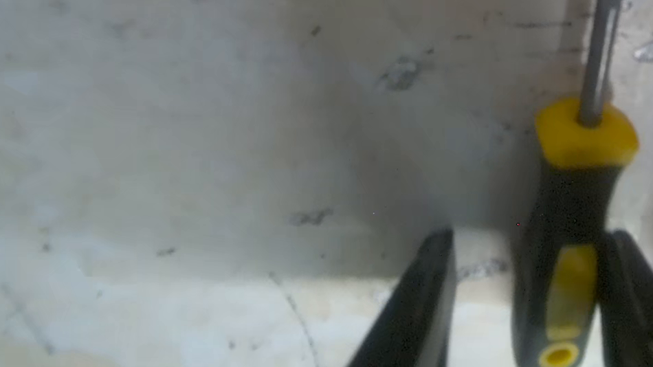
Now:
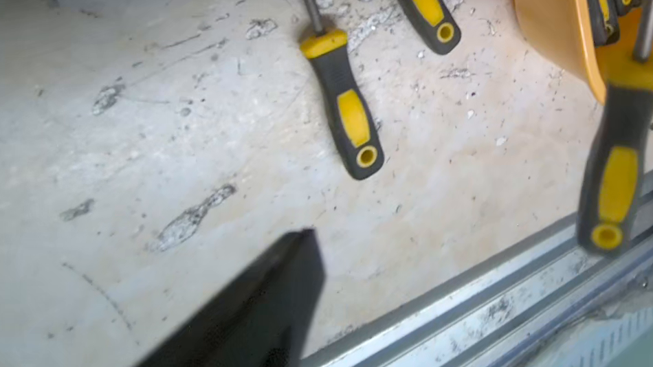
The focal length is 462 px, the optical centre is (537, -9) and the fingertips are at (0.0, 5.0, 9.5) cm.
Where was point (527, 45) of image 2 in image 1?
out of view
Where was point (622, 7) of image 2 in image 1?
out of view
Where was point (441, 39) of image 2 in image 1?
out of view
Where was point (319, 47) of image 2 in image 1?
out of view
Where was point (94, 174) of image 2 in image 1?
[343, 178]
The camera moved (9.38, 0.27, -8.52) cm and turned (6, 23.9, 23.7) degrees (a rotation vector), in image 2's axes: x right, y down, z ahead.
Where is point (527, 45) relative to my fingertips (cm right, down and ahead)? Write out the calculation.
Same point in image 1: out of view, so can't triangulate
Estimated depth ≈ 25.4 cm
Right of the camera ≈ -0.5 cm
Down from the camera ≈ 2.8 cm
From the fingertips = (right, down, depth) - fingertips = (-0.5, 2.8, 25.4) - (0.0, 5.0, 9.5) = (-0.5, -2.2, 15.9) cm
Between the fingers? no
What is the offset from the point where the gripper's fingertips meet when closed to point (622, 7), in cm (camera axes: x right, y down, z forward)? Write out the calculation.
Same point in image 1: out of view, so can't triangulate
Estimated depth ≈ 27.4 cm
Right of the camera = (x - centre x) × depth / focal length = (622 - 537) × 27.4 / 462 = 5.0 cm
Down from the camera = (y - centre y) × depth / focal length = (7 - (-9)) × 27.4 / 462 = 0.9 cm
From the fingertips = (right, down, depth) - fingertips = (5.0, 0.9, 27.4) - (0.0, 5.0, 9.5) = (5.0, -4.1, 17.9) cm
Between the fingers? no
